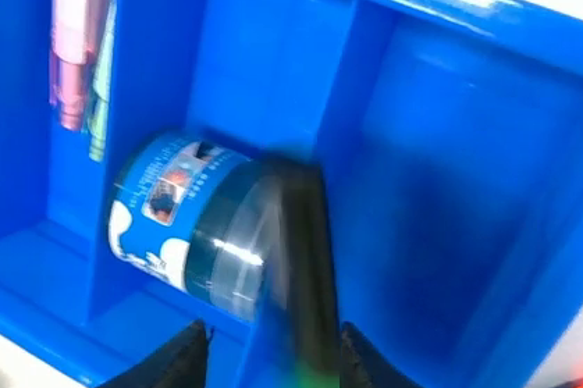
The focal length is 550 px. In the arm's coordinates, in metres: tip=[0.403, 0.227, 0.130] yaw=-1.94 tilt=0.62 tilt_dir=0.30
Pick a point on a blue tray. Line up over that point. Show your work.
Blue tray: at (497, 138)
Going straight down, the gripper lands at: (316, 288)
Offset right in the picture ≈ 0.043 m
Offset up in the picture ≈ 0.039 m
Picture right, in the arm's axes = (cos(yaw), sin(yaw)) = (cos(-1.94), sin(-1.94)) = (-0.361, -0.933)
Picture up, in the arm's axes = (-sin(yaw), cos(yaw)) = (0.933, -0.361)
Move = offset right * picture right + offset up * picture up = 0.043 * (-0.361, -0.933) + 0.039 * (0.933, -0.361) = (0.021, -0.054) m
Target = tip + move = (0.403, 0.227) + (0.021, -0.054) = (0.424, 0.173) m
Distance to move = sqrt(0.021^2 + (-0.054)^2) = 0.058 m
Lined up before the move (within 0.02 m)? 0.058 >= 0.02, so no
